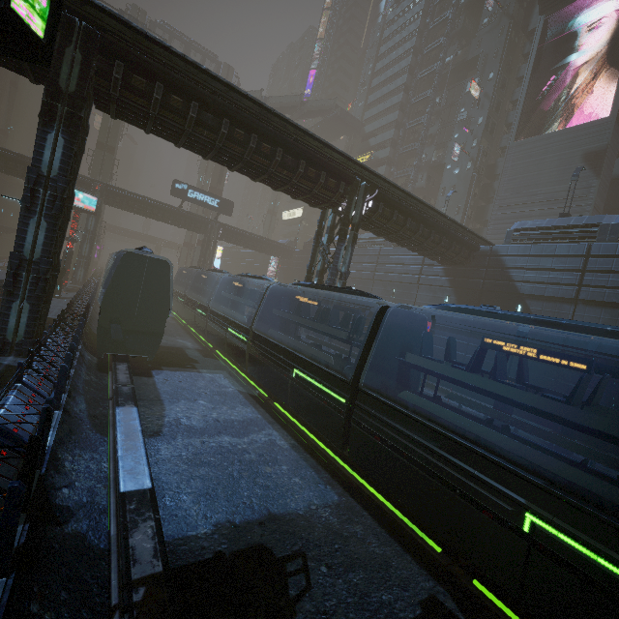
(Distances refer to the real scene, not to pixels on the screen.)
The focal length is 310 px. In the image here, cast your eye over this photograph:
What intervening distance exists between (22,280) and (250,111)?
37.2ft

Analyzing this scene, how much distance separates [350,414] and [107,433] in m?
7.58

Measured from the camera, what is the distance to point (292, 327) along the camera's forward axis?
57.1ft

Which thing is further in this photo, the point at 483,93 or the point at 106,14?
the point at 483,93

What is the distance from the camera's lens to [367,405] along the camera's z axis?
902 centimetres

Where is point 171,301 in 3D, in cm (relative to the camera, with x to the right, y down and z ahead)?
(-1603, -96, 3600)

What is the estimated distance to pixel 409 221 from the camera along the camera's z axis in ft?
66.7

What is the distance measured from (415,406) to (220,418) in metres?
7.87

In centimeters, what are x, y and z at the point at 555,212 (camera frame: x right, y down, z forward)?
(2456, -970, 3088)

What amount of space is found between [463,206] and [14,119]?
104963 millimetres

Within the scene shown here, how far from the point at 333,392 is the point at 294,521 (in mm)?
3806

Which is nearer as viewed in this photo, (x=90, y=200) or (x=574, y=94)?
(x=90, y=200)

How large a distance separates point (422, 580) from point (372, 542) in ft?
4.15

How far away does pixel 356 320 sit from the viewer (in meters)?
10.8

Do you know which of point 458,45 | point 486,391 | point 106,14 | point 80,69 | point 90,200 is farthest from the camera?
point 458,45

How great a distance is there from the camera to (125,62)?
11305 mm

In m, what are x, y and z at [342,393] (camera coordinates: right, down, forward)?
(1.07, 2.68, 9.91)

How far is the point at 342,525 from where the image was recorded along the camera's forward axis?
26.3 ft

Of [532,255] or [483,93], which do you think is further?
[483,93]

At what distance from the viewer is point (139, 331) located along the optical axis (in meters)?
14.4

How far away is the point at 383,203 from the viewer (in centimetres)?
1886

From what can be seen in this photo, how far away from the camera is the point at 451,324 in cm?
2594

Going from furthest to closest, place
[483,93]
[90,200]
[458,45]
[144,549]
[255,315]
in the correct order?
1. [458,45]
2. [483,93]
3. [90,200]
4. [255,315]
5. [144,549]
